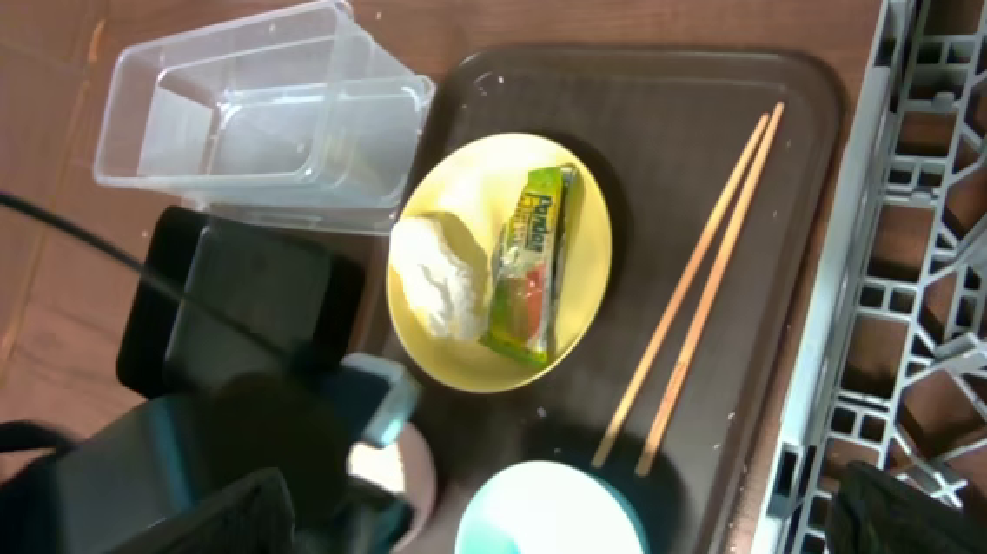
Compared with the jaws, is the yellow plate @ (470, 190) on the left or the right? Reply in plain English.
Left, that's it.

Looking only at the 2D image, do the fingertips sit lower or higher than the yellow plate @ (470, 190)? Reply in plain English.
In the 2D image, the fingertips appear lower than the yellow plate @ (470, 190).

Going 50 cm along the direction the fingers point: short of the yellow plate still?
no

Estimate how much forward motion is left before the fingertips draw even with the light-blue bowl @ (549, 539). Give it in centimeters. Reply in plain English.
Close to 19.2 cm.

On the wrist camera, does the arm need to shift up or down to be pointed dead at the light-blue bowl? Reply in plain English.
Down, as the camera sees it.

